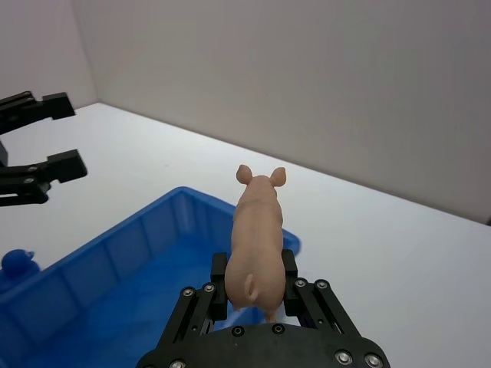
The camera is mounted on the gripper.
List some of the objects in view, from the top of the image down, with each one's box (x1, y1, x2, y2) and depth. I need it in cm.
1. blue plastic bin: [0, 188, 234, 368]; 32.3 cm
2. blue rubber duck: [0, 249, 40, 294]; 34.2 cm

